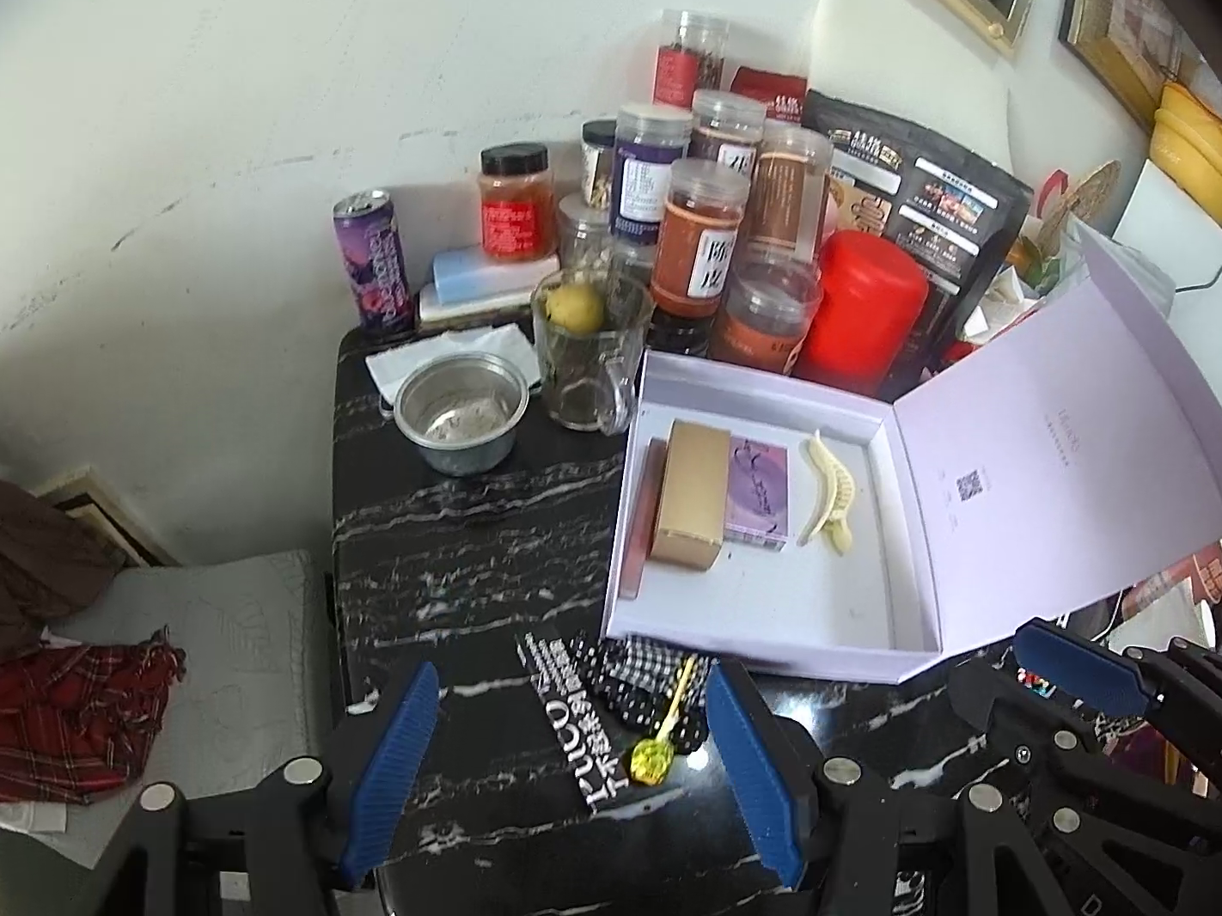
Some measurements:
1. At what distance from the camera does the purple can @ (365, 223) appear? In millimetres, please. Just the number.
374
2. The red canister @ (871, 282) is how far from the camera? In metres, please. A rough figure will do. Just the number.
0.34
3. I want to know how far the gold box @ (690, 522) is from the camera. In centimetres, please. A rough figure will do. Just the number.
33
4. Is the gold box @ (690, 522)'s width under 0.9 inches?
no
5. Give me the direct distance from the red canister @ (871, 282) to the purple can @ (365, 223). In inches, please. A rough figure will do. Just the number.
17
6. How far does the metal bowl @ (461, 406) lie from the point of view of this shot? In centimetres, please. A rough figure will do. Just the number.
42
